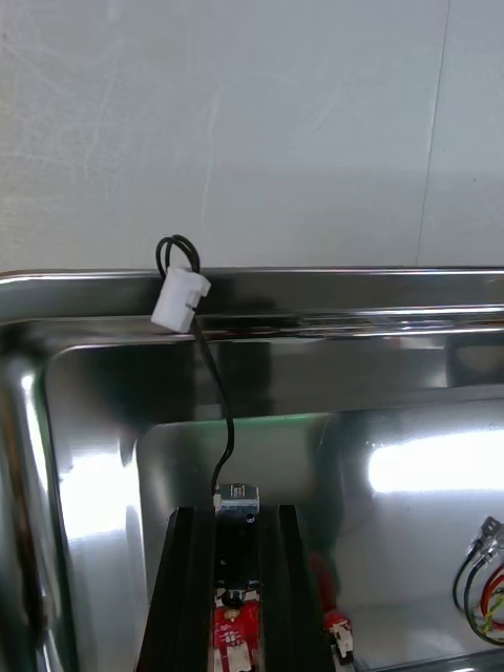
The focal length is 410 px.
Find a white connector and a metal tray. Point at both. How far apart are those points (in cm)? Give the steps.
White connector: at (179, 297), depth ≈ 9.9 cm
Metal tray: at (389, 423), depth ≈ 16.2 cm
Difference in the image plane ≈ 8.6 cm
Depth difference = 16.2 − 9.9 = 6.3 cm
Distance = √(difference in the image plane² + depth difference²) = √(8.6² + 6.3²) = 10.7 cm
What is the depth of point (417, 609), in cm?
19.4
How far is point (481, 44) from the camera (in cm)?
12.9
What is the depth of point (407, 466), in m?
0.169
